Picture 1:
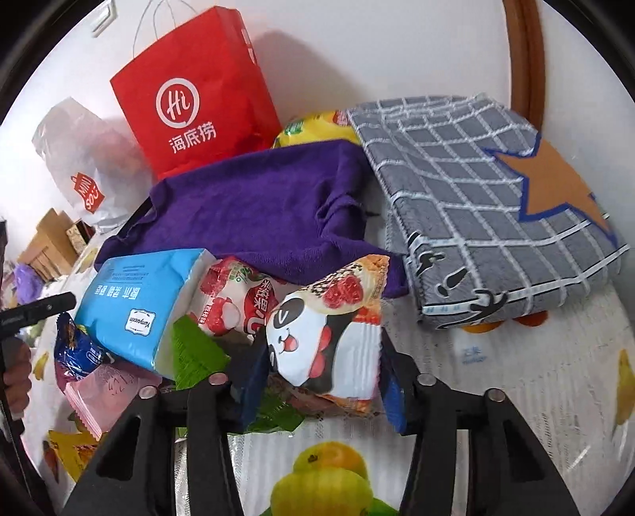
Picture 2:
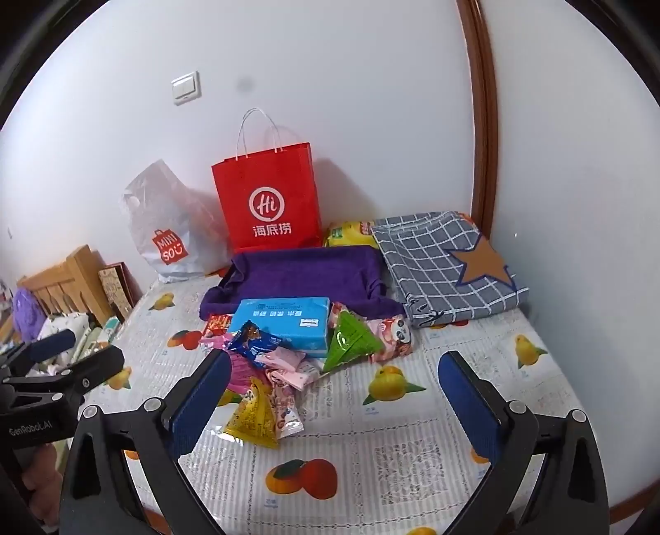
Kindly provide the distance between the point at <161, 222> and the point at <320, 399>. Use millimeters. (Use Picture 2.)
524 millimetres
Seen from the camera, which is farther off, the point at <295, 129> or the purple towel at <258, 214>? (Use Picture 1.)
The point at <295, 129>
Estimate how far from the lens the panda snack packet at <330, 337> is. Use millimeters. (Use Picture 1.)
89 millimetres
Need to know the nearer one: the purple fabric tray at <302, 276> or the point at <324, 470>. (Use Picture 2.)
The point at <324, 470>
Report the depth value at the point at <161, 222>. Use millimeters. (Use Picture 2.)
490 millimetres
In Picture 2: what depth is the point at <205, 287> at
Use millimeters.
565 millimetres
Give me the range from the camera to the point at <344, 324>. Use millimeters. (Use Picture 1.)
90 millimetres
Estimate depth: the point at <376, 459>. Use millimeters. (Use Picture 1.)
98 millimetres
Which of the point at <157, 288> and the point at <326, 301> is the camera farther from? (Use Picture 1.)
The point at <157, 288>
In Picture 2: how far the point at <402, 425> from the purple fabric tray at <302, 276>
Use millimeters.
379 millimetres
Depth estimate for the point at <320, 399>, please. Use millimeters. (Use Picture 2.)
314 millimetres
